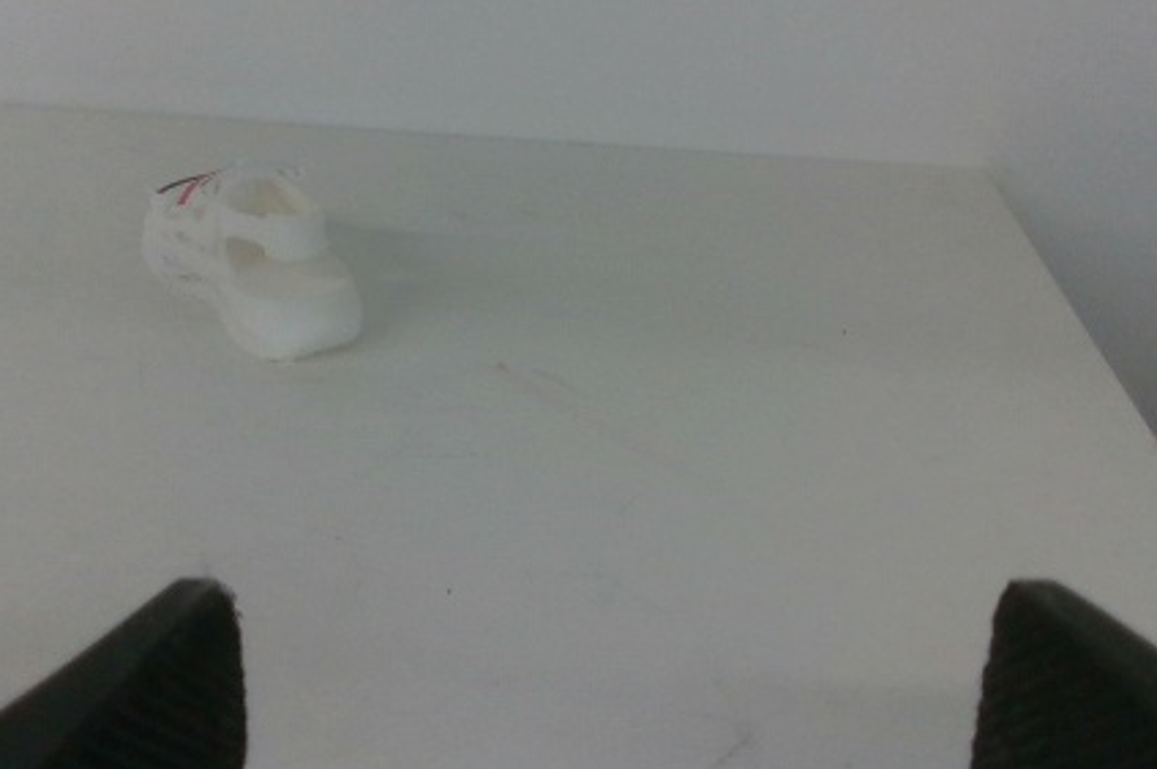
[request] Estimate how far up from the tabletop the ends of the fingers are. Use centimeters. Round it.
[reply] ~15 centimetres.
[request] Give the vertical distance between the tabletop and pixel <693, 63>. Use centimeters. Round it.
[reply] ~5 centimetres.
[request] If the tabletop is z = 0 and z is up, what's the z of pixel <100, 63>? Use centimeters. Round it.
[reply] ~2 centimetres.
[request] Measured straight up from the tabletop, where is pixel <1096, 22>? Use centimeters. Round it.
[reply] ~8 centimetres.
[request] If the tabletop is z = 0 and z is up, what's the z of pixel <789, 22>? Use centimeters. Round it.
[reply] ~7 centimetres.
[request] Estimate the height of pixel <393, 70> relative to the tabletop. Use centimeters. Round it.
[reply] ~3 centimetres.
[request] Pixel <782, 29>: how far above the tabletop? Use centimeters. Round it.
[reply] ~7 centimetres.
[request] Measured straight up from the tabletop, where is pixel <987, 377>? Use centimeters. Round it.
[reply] ~0 centimetres.
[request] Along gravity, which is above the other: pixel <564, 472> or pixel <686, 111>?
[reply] Pixel <686, 111>.
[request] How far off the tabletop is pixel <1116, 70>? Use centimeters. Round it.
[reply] ~6 centimetres.
